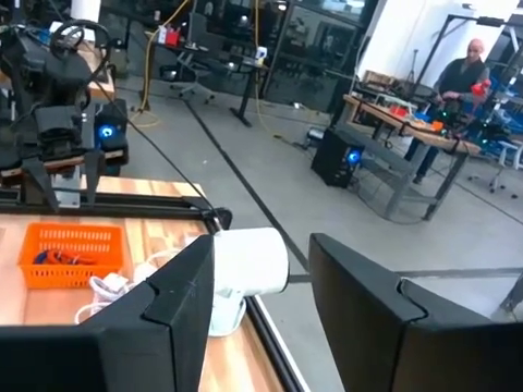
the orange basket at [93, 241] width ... 16.2 centimeters
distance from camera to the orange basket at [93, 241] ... 64.6 centimeters
